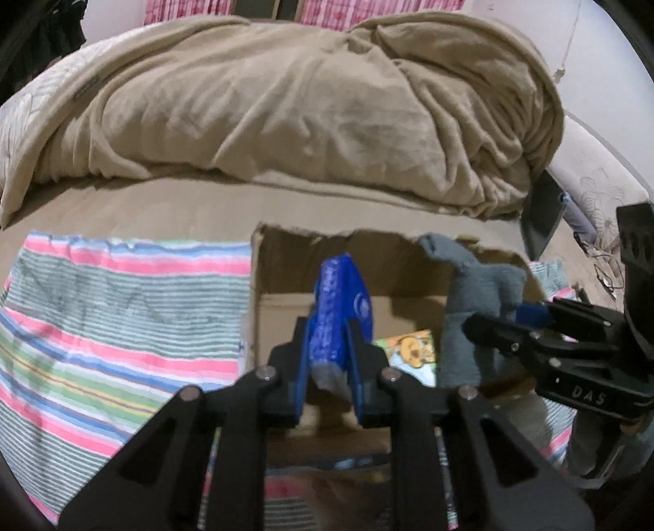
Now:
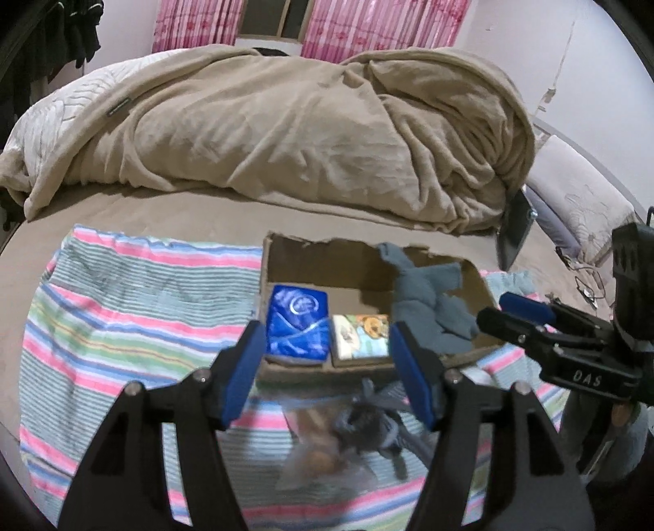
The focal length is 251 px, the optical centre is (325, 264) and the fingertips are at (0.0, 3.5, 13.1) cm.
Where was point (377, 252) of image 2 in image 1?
[418, 247]
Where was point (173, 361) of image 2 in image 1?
[140, 411]
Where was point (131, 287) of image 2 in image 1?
[92, 305]
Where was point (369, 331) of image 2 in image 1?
[408, 358]
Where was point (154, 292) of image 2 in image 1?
[118, 311]
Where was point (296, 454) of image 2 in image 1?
out of view
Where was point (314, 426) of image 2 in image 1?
[338, 504]
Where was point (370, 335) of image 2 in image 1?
[411, 364]
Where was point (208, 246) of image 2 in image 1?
[182, 246]
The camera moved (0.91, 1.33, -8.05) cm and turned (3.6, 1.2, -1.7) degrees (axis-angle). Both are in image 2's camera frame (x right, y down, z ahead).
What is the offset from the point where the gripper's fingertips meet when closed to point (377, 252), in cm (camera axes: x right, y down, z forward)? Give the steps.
Same point in image 1: (418, 247)
Lens distortion: small
Without the rotation = (418, 247) rotated by (-3.6, -1.2, 1.7) degrees = (412, 266)
Parallax in x = 412 - 377 = 35 px
Pixels from centre = 412 - 325 = 87 px
Depth = (focal length · move right - pixels from centre · move ahead) / parallax = (251 · 0.91 - 87 · (-8.05)) / 35 = (228.41 - (-700.35)) / 35 = 928.76 / 35 = 26.5 cm
Right of the camera = (x - centre x) · depth / focal length = (377 - 325) · 26.5 / 251 = 5.5 cm
Down from the camera = (y - centre y) · depth / focal length = (252 - 264) · 26.5 / 251 = -1.3 cm
From the fingertips = (right, down, depth) - fingertips = (5.5, -1.3, 26.5) - (0.0, 3.5, 13.1) = (5.5, -4.8, 13.4) cm
Would the fingertips close on that exact spot? no
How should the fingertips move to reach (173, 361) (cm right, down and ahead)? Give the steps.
Same point in image 1: (140, 411)
Lens distortion: too large to triangulate
Depth ≈ 18.2 cm
Right of the camera ≈ -13.6 cm
Down from the camera ≈ 8.7 cm
From the fingertips = (right, down, depth) - fingertips = (-13.6, 8.7, 18.2) - (0.0, 3.5, 13.1) = (-13.6, 5.2, 5.1) cm
Would the fingertips close on that exact spot? no
